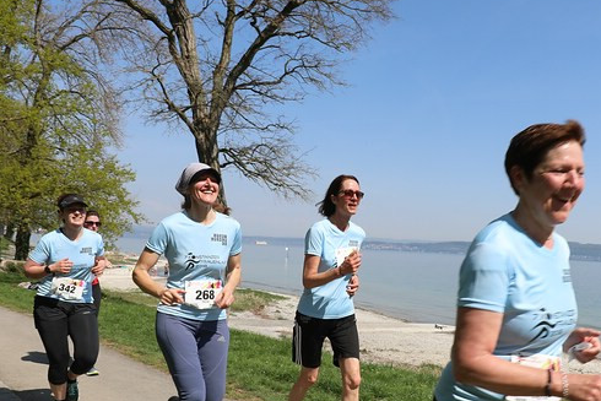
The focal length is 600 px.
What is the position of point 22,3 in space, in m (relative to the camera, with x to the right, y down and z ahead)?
(-9.79, -6.87, 24.73)

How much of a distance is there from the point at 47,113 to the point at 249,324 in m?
11.8

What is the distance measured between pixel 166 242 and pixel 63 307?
2.25 meters

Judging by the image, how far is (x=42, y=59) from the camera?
82.0 ft

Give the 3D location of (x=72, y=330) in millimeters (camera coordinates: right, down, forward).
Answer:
(-2127, 1283, 5961)

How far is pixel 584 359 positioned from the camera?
2147 mm

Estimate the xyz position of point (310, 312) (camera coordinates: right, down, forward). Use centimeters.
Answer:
(10, 96, 499)

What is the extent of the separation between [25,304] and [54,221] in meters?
12.7

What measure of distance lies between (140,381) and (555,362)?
655cm

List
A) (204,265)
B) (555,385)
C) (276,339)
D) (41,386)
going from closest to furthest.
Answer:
(555,385) < (204,265) < (41,386) < (276,339)

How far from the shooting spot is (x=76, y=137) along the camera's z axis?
1012 inches

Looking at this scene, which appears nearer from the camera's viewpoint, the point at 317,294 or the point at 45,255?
the point at 317,294

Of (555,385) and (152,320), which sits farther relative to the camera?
(152,320)

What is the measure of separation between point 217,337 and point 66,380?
2.48m

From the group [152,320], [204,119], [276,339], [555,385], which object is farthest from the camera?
[204,119]

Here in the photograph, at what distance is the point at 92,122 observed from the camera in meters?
26.1

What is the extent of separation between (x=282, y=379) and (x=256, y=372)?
0.52 meters

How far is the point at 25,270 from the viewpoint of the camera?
6124 mm

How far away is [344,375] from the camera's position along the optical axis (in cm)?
476

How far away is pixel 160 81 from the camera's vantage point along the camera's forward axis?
2270cm

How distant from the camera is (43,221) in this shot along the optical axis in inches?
1047

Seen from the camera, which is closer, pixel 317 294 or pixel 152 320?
pixel 317 294

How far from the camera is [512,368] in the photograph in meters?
1.84
